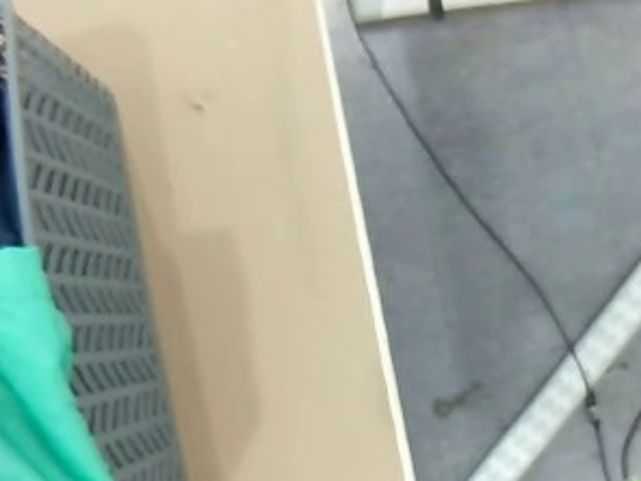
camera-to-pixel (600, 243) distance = 122.5 cm
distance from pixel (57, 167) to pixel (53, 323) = 10.3 cm
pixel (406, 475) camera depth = 38.3 cm
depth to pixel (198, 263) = 41.4 cm
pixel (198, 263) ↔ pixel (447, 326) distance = 89.3 cm
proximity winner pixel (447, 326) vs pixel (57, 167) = Pixel (57, 167)
